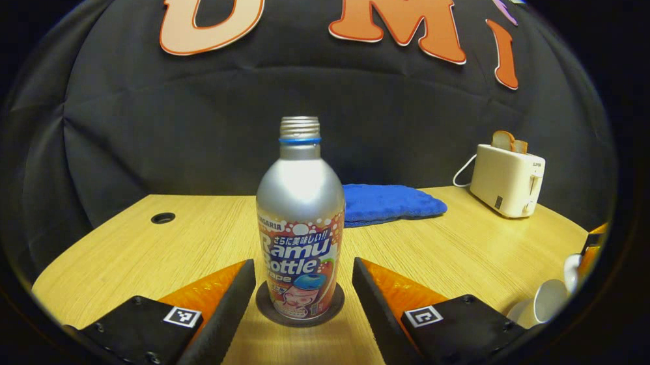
<question>I need to know if point (x=154, y=164) is closer than 9.8 inches to the camera. Answer yes or no.</question>
<answer>no</answer>
<question>What's the distance from my viewpoint to point (x=200, y=280)? Use inches. No need to be exact.</question>
<answer>4</answer>
<question>depth from camera for point (x=443, y=203)
Use inches. No need to be exact.</question>
<answer>15</answer>
<question>In this picture, how far from the camera is point (x=413, y=208)? Use inches. No need to be exact.</question>
<answer>14</answer>
<question>Give the depth of point (x=404, y=284) relative to the camera. Use inches. No need to be exact.</question>
<answer>4</answer>
